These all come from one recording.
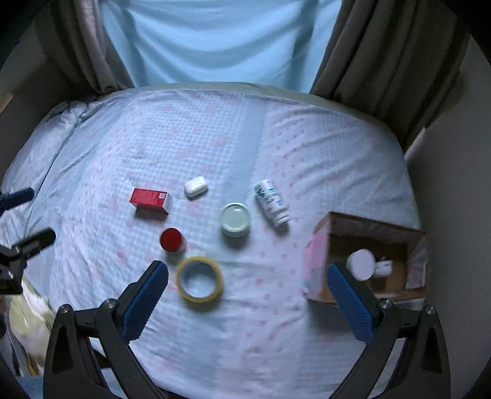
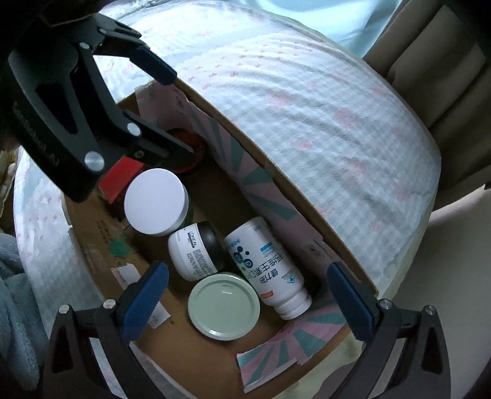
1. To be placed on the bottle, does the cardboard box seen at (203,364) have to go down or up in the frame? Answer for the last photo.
up
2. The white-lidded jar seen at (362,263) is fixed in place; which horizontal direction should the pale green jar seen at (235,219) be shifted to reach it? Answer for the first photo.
right
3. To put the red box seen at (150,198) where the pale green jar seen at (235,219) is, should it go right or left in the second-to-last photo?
right
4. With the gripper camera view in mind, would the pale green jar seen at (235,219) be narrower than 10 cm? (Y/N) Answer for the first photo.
Y
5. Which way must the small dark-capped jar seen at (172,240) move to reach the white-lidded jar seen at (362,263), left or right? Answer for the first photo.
right
